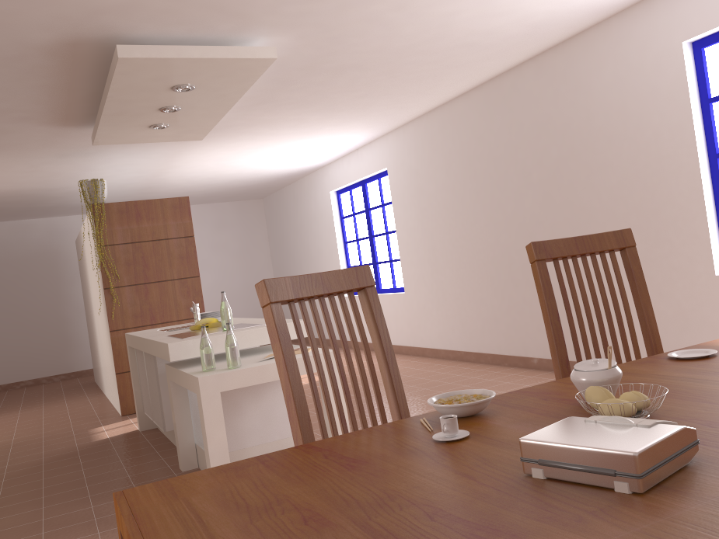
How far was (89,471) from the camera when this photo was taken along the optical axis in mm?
4501

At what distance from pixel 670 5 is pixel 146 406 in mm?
4608

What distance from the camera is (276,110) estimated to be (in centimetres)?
592

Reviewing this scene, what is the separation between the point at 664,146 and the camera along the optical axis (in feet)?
14.3

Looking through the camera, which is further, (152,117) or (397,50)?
(152,117)

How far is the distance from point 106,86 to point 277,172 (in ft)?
16.3

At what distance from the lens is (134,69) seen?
3.93 meters

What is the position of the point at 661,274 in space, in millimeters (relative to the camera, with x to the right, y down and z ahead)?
(1993, 33, 4518)

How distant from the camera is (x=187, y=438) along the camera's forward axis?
4158 millimetres

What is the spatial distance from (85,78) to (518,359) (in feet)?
13.3

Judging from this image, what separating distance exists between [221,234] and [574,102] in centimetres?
778

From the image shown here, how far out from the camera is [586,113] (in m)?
4.93

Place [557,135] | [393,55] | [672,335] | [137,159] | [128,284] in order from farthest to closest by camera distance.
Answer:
[137,159] > [128,284] > [557,135] > [393,55] > [672,335]

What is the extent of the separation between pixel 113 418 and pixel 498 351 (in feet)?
11.9

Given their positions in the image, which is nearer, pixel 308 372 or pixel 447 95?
pixel 308 372

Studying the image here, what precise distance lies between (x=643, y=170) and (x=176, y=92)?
3118 mm

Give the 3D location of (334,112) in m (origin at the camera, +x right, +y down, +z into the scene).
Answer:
(-0.23, -1.43, 6.27)

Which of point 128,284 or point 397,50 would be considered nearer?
point 397,50

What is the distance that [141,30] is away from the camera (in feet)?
12.3

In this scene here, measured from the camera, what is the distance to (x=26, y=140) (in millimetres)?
5772

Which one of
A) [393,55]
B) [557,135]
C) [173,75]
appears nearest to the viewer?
[173,75]

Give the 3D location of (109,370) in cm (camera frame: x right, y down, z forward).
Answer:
(-252, 102, 701)

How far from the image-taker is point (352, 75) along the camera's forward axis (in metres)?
5.17
